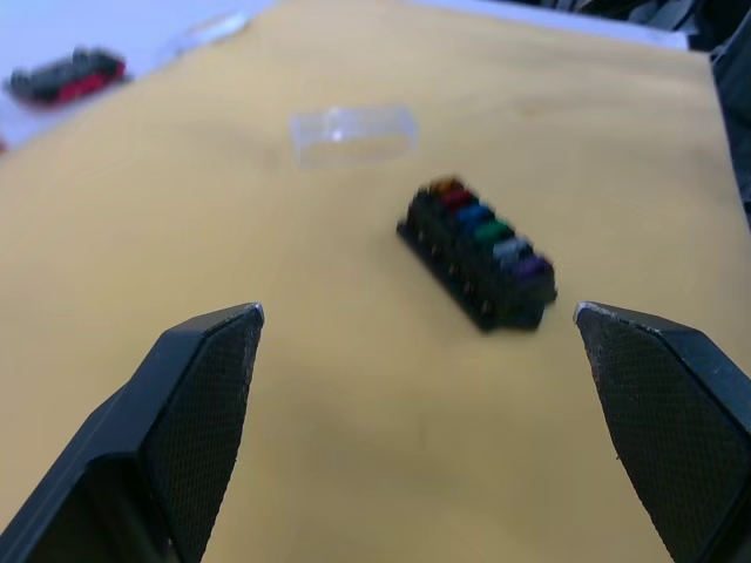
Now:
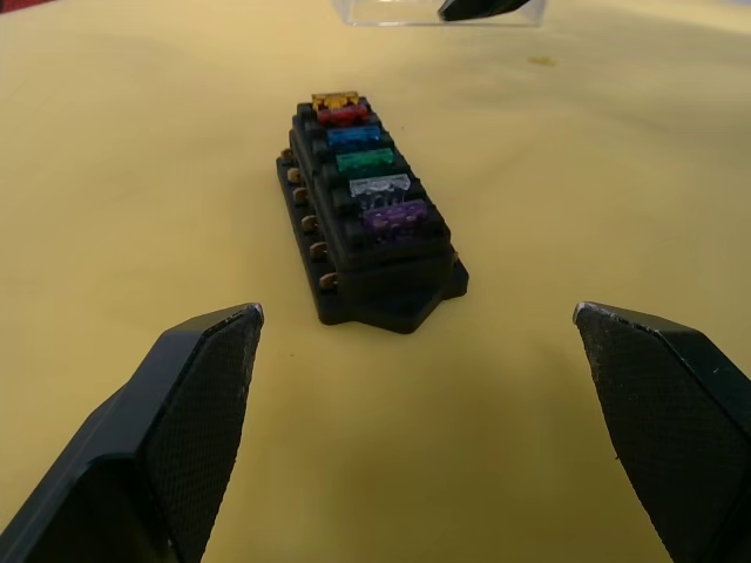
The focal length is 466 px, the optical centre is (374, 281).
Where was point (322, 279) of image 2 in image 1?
[469, 302]
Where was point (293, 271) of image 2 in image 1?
[432, 297]
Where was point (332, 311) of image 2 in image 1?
[482, 321]
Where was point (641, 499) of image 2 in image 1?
on the gripper
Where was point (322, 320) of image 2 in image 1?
[473, 328]
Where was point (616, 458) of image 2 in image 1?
on the gripper
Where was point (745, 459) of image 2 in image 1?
on the gripper
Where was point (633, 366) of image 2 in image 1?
on the gripper
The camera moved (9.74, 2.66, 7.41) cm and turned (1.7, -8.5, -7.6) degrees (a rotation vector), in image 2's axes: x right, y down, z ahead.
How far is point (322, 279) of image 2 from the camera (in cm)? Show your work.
Same point in image 1: (469, 302)
Lens distortion: small
Corrected for the turn = (469, 302) rotated by (-1.7, 8.5, 7.6) degrees = (539, 335)
Shift in x = 539 - 322 = 217 px
Pixels from centre = 539 - 374 = 165 px
Depth = (focal length * move right - pixels from centre * move ahead) / shift = (466 * 9.74 - 165 * 7.41) / 217 = (4538.84 - 1222.65) / 217 = 3316.19 / 217 = 15.3 cm
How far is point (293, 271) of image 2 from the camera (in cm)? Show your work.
Same point in image 1: (432, 297)
Lens distortion: small
Corrected for the turn = (432, 297) rotated by (-1.7, 8.5, 7.6) degrees = (500, 324)
Shift in x = 500 - 293 = 207 px
Pixels from centre = 500 - 374 = 126 px
Depth = (focal length * move right - pixels from centre * move ahead) / shift = (466 * 9.74 - 126 * 7.41) / 207 = (4538.84 - 933.66) / 207 = 3605.18 / 207 = 17.4 cm
